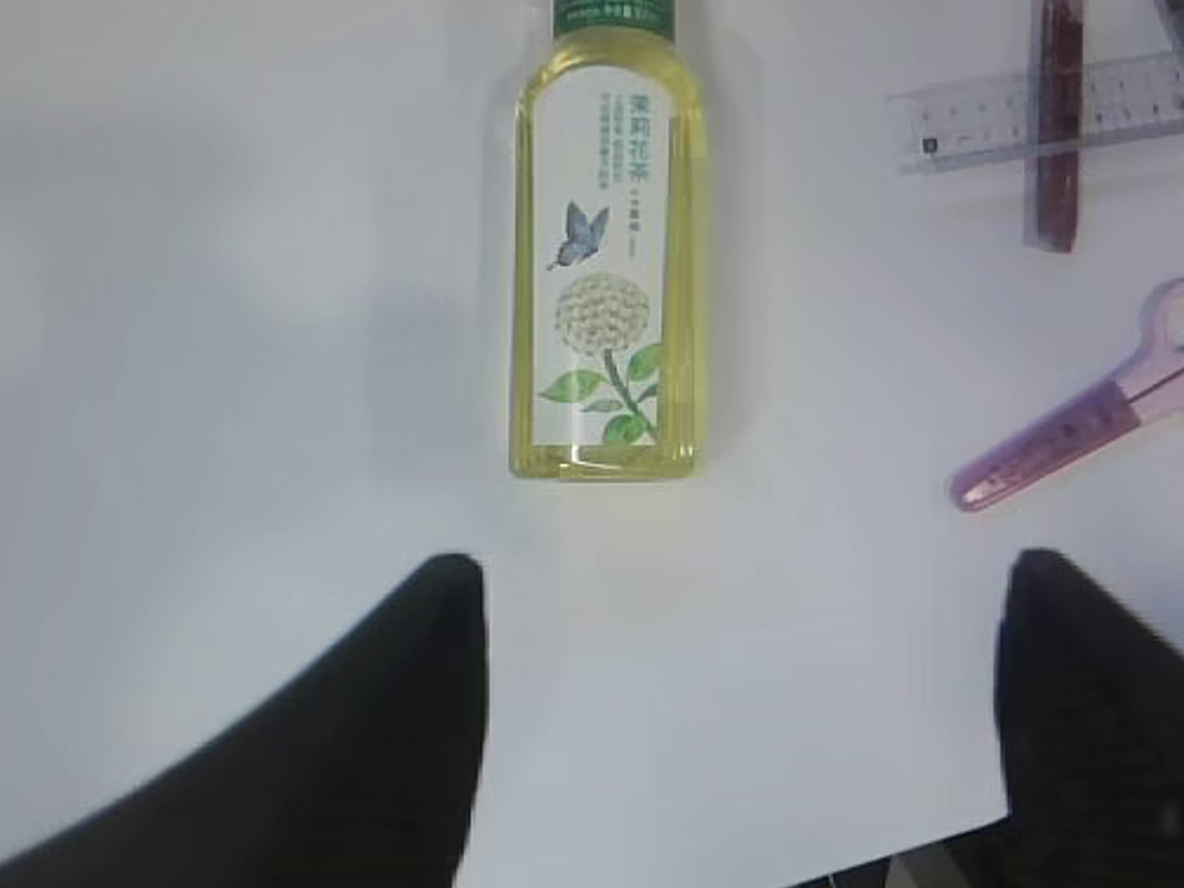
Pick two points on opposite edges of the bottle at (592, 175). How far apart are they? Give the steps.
Physical size: about 6.2 cm
Edge pixels: (517, 174), (708, 178)
Size in the image = sqrt((708 - 517)^2 + (178 - 174)^2) = 191 px
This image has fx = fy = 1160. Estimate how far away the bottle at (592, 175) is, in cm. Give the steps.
Depth = focal length * physical size / size in the image = 1160 * 6.2 / 191 = 37.7 cm
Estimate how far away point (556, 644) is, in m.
0.394
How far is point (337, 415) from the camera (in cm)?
40.6
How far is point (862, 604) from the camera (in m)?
0.397
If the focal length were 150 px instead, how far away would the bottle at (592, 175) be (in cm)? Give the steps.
Depth = focal length * physical size / size in the image = 150 * 6.2 / 191 = 4.9 cm
